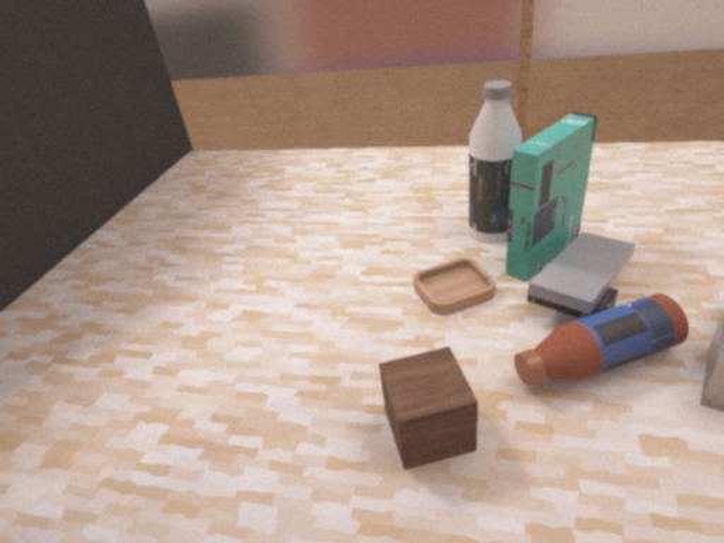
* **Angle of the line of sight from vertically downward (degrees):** 54
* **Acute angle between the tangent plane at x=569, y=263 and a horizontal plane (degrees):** 11
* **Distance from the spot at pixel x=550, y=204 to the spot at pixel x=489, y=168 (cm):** 8
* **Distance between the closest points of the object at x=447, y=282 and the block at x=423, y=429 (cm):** 11
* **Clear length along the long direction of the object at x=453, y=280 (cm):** 7
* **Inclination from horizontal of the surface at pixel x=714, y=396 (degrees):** 90
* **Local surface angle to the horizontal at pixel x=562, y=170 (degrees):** 90
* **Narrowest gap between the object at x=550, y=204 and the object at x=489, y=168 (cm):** 4
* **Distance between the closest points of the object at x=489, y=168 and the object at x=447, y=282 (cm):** 6
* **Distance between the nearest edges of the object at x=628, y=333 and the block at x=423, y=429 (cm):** 6
